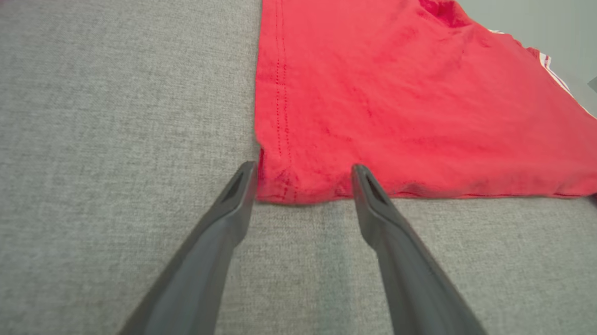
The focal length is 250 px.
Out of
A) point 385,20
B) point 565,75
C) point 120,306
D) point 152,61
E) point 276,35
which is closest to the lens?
point 120,306

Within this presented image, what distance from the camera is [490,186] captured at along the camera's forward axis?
14.1 centimetres

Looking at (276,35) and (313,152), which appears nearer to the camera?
(313,152)

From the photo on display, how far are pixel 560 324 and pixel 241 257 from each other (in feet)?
0.576

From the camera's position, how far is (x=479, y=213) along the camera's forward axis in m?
0.142

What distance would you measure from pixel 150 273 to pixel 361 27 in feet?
0.739

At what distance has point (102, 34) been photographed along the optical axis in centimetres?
12.5

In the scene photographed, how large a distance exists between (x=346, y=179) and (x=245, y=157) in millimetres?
49

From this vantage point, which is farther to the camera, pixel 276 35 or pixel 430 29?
pixel 430 29

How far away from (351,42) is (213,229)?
0.571ft

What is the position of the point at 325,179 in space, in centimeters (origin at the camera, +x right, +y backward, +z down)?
(1.2, -11.2, 0.5)

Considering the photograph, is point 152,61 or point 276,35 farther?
point 276,35

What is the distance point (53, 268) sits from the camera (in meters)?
0.077

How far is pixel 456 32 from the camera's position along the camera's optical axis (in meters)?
0.256

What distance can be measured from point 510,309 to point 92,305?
18.1cm

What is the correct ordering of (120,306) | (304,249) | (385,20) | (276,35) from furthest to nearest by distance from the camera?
(385,20) > (276,35) > (304,249) > (120,306)

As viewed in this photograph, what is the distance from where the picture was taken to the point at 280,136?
119 mm

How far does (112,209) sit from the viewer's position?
8.9 cm

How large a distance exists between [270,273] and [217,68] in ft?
0.362

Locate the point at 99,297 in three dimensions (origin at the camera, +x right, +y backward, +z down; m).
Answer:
(-0.065, -0.078, 0.042)

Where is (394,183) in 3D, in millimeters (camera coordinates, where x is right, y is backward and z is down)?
(48, -124, 8)

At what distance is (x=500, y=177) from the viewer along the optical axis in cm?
14.2

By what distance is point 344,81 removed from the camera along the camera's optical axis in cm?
15.8
